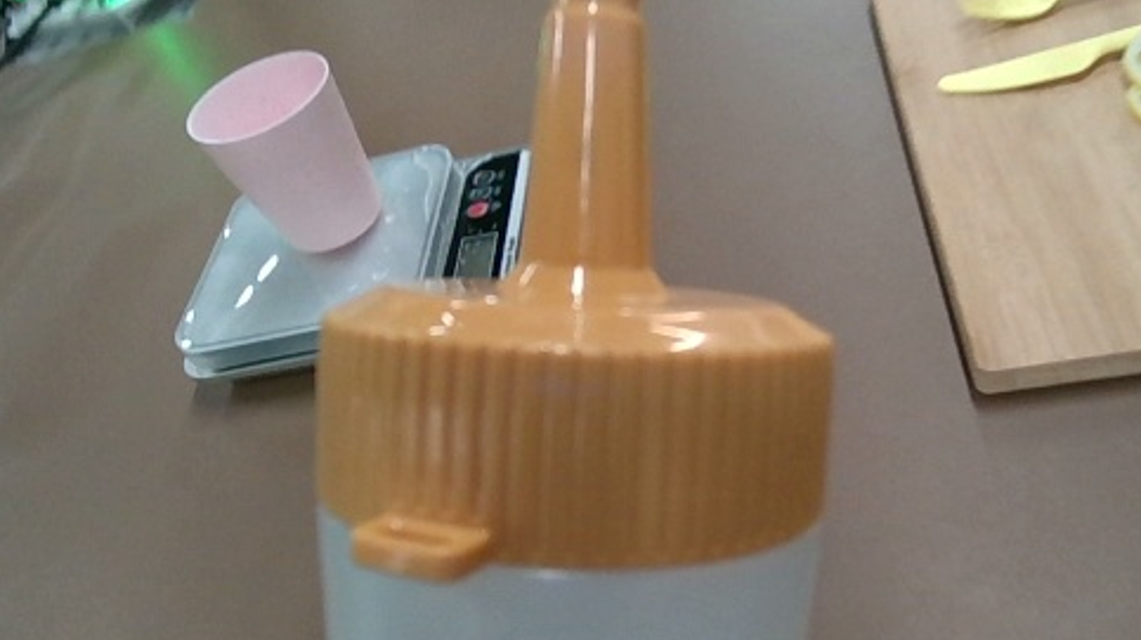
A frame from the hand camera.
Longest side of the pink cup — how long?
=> 4.0 inches
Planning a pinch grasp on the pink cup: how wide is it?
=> 2.6 inches
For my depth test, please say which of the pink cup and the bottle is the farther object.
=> the pink cup
